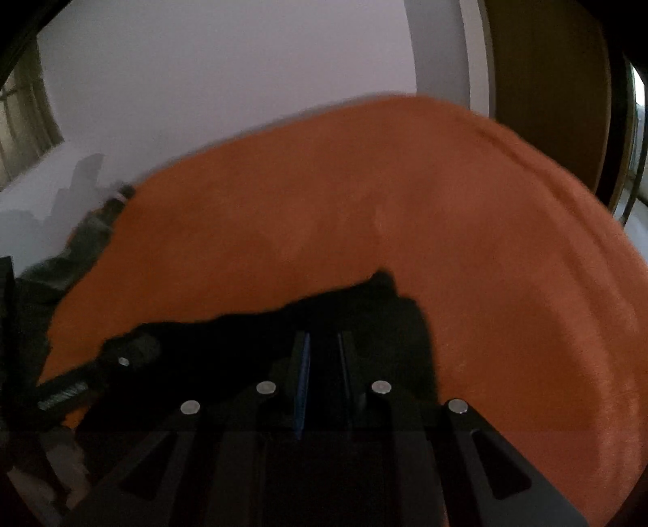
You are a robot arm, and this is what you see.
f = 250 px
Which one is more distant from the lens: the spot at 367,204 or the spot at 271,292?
The spot at 367,204, it's more distant.
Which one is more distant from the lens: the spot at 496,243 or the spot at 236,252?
The spot at 236,252, it's more distant.
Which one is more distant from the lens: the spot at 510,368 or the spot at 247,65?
The spot at 247,65, it's more distant.
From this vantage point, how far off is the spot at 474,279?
174 mm, roughly.
